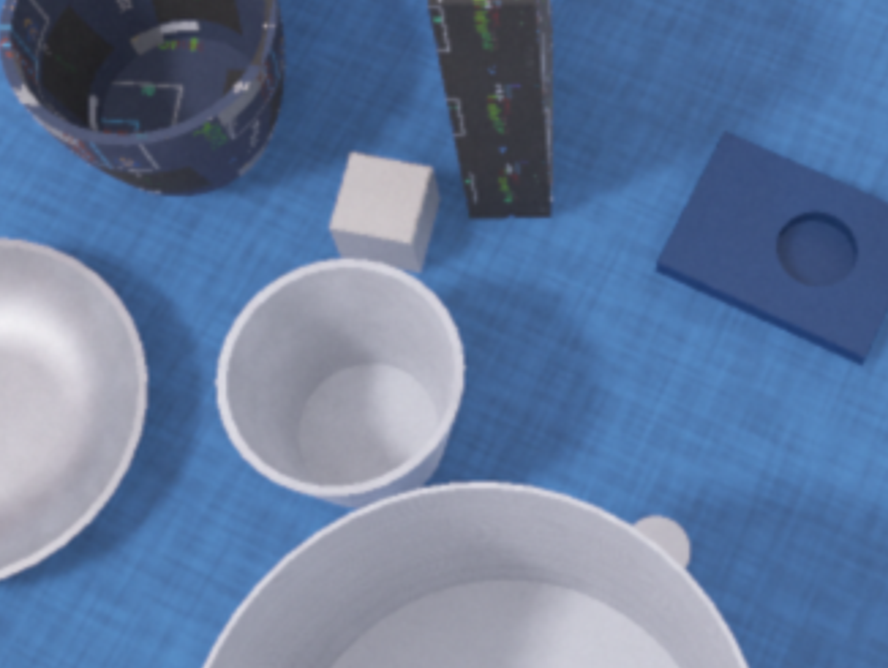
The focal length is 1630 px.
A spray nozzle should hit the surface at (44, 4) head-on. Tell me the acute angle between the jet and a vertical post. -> 85°.
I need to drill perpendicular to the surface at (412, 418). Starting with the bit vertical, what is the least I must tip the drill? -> 0°.
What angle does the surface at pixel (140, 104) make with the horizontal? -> 0°.
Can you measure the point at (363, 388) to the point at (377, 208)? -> 3 in.
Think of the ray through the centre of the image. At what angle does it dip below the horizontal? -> 70°.
